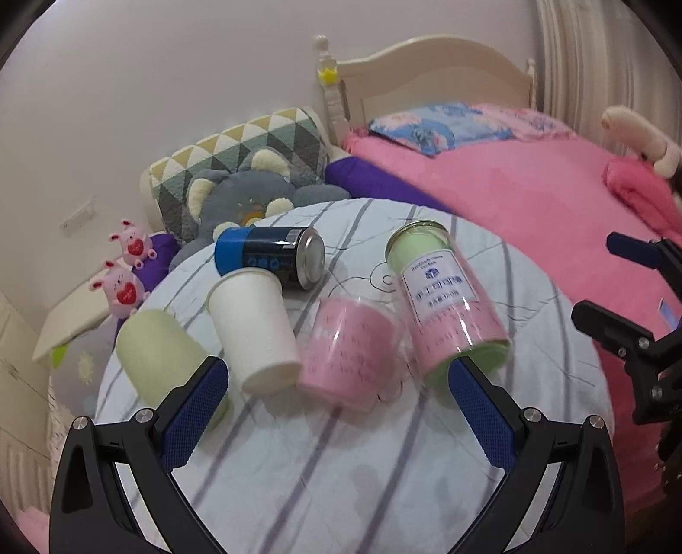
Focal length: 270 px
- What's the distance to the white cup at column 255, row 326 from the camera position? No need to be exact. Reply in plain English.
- It's 0.19 m away.
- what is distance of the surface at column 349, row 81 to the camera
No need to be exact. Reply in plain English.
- It's 0.92 m away.
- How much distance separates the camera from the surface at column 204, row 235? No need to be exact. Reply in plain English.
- Somewhere near 0.76 m.
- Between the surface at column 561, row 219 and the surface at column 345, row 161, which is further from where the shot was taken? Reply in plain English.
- Probably the surface at column 345, row 161.
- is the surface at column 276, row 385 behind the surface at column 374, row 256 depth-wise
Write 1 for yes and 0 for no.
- 0
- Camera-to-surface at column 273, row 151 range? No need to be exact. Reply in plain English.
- That's 0.81 m.
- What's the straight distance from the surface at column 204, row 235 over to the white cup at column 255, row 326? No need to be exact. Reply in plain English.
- Just about 0.71 m.
